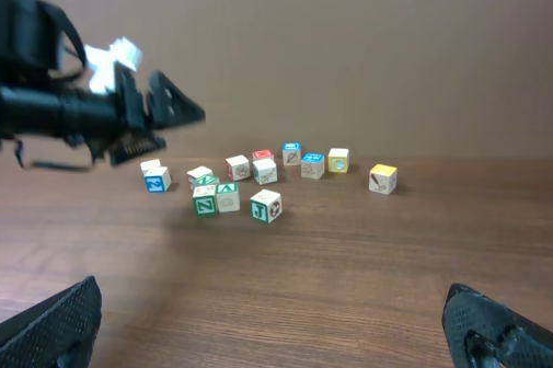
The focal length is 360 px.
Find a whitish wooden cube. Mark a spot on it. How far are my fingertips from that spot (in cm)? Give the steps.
Where the fingertips would meet: at (271, 300), depth: about 9.5 cm
Whitish wooden cube: at (265, 203), depth: about 45.5 cm
Forward = object depth - fingertip depth = 45.5 - 9.5 = 36.0 cm
Right of the fingertips: about -0.9 cm
Down from the fingertips: about 0.8 cm
Straight-line distance = sqrt(forward^2 + right^2 + down^2) = sqrt(36.0^2 + (-0.9)^2 + 0.8^2) = 36.0 cm
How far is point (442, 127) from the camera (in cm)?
57.4
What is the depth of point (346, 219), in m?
0.454
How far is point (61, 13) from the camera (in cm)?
34.1
